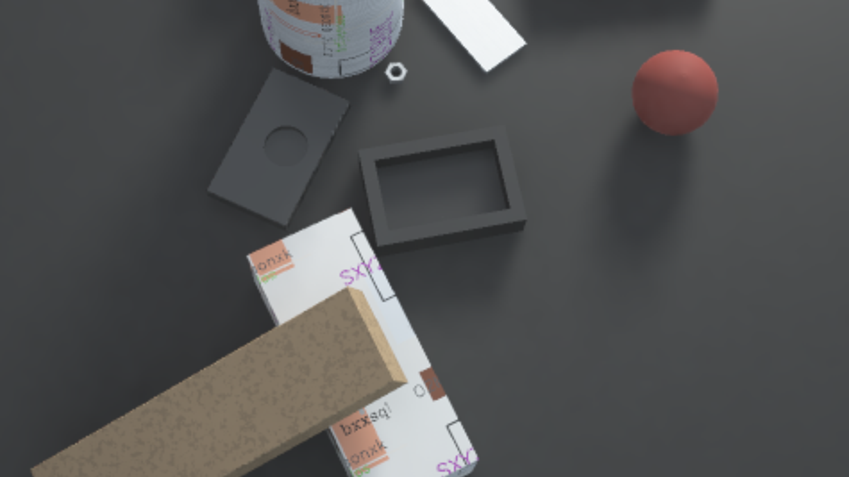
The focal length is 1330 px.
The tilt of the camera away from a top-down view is 18°.
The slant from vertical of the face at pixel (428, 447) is 90°.
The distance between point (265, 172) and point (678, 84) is 8.2 in.
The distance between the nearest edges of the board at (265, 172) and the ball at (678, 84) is 5.6 in.
